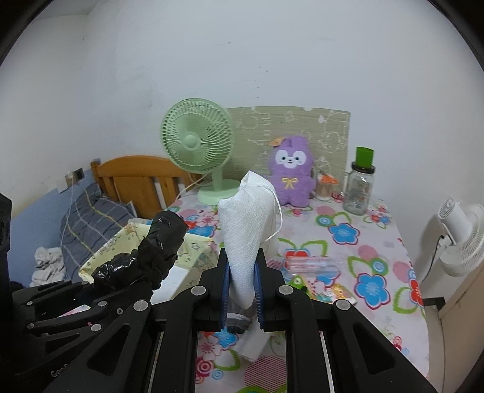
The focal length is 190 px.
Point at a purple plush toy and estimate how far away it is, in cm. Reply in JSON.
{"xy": [292, 175], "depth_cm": 50.4}
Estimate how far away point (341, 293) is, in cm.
23.9
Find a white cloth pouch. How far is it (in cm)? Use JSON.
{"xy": [250, 220], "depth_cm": 10.0}
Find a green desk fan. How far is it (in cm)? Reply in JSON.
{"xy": [197, 142], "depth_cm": 43.9}
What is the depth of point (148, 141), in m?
0.780
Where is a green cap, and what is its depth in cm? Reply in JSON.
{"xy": [364, 157], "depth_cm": 39.0}
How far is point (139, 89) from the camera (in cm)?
65.5
